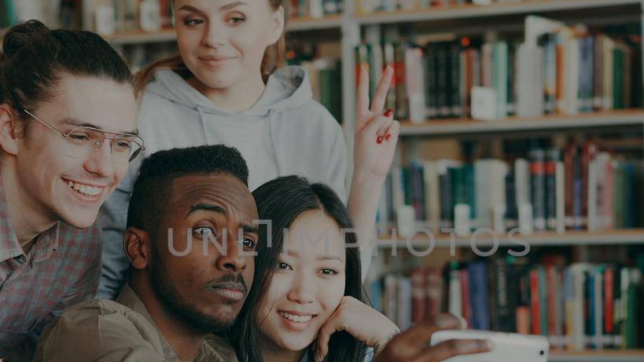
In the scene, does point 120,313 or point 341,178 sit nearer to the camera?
point 120,313

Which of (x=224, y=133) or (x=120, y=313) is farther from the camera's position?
(x=224, y=133)

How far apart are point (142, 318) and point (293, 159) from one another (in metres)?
1.08

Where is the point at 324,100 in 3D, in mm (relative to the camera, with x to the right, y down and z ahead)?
(10, -321, 4892)

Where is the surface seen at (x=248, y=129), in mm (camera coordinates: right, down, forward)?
(-160, -111, 2672)

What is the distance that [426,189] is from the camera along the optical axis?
15.7 ft

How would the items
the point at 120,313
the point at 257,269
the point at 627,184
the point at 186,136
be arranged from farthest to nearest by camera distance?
1. the point at 627,184
2. the point at 186,136
3. the point at 257,269
4. the point at 120,313

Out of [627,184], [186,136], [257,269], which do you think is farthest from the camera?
[627,184]

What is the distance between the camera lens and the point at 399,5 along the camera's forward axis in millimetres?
4802

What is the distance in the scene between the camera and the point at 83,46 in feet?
6.15

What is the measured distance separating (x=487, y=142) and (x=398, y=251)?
0.65 meters

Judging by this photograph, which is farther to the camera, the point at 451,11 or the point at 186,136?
the point at 451,11

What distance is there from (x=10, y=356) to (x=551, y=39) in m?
3.06

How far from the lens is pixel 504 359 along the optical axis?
1.21 meters

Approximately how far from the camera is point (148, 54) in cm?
529

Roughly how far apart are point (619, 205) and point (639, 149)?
0.72 m

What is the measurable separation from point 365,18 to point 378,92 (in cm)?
247

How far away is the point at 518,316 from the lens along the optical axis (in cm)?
467

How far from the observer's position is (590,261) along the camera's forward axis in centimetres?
480

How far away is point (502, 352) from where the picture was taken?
3.98 feet

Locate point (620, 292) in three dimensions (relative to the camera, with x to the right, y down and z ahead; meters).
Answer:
(1.11, 0.41, 4.48)

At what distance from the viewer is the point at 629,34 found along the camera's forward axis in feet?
15.8

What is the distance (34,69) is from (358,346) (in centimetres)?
69
